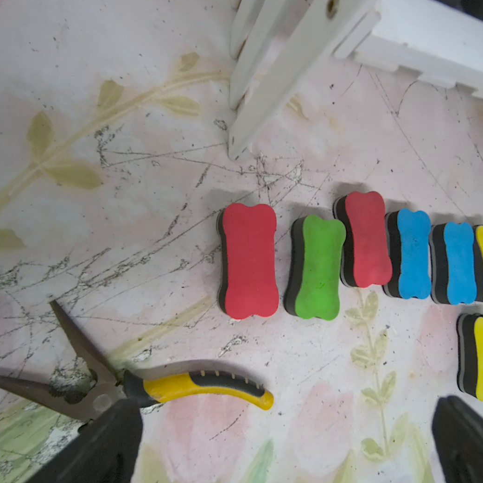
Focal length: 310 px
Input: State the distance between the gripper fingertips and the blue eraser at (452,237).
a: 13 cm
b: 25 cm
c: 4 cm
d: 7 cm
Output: b
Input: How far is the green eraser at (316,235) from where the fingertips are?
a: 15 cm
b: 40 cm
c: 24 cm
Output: a
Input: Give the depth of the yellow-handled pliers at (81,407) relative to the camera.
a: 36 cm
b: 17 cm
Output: b
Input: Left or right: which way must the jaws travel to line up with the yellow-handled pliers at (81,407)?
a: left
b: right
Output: a
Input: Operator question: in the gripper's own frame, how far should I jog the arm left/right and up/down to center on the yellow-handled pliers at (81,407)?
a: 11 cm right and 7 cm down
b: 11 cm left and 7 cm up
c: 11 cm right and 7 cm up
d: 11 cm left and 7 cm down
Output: d
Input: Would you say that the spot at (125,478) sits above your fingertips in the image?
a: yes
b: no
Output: b
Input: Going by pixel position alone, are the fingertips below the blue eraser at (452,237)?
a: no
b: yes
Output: b
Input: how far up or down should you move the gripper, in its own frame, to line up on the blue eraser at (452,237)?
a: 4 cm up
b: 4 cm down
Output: b
